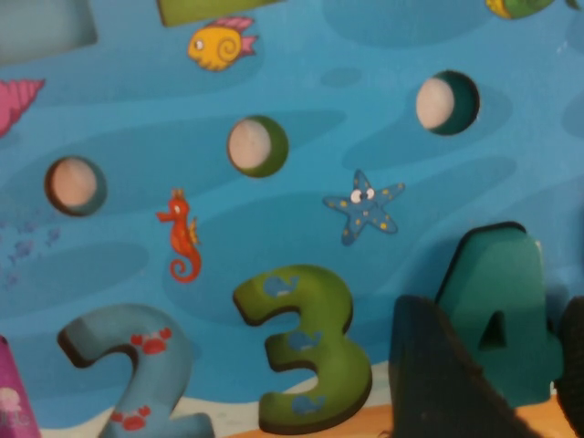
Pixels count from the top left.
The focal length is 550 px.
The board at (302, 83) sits 9.5 cm from the camera.
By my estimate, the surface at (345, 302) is 10.8 cm from the camera.
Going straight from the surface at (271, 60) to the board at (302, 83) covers 0.7 cm.
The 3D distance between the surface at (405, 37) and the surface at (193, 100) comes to 3.8 cm.
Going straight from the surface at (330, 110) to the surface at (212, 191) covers 2.5 cm.
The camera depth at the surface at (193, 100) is 9.4 cm.
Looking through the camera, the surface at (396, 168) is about 10.2 cm away.
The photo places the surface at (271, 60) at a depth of 9.3 cm.
